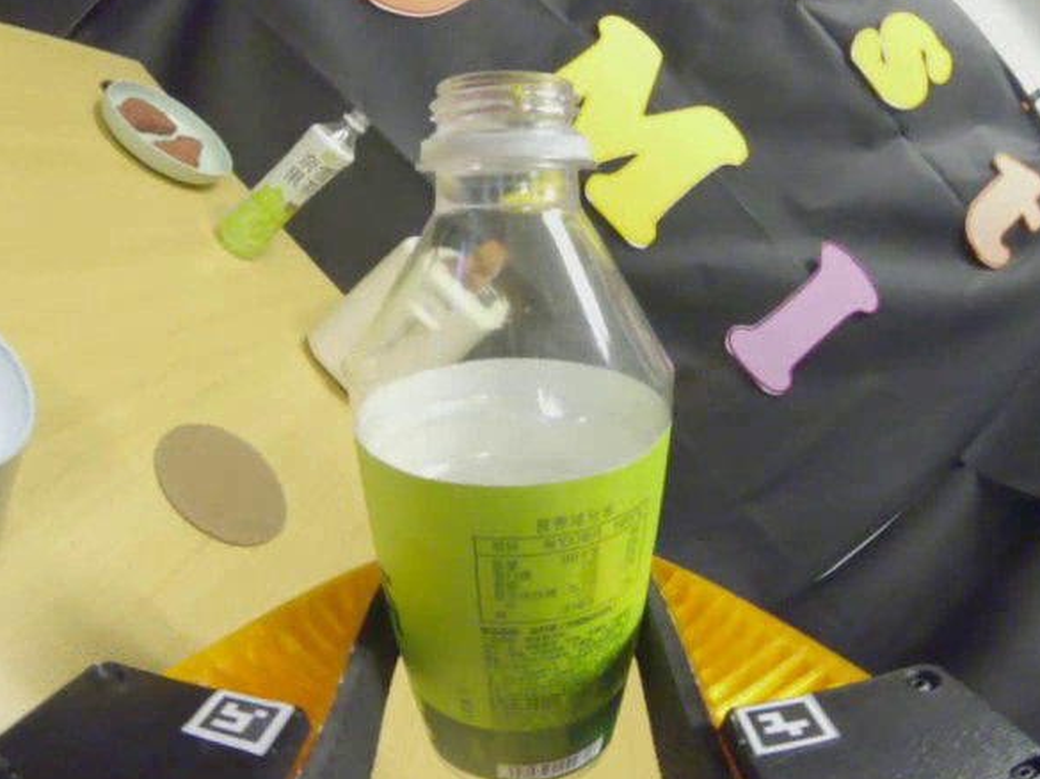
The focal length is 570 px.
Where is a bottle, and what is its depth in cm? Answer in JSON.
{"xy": [512, 418], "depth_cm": 9.3}
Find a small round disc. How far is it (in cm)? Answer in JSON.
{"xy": [219, 484], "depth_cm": 33.4}
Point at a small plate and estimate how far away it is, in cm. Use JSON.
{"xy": [132, 102], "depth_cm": 56.1}
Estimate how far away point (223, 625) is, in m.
0.245
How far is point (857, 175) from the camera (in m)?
0.796
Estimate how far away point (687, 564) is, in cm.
89.1
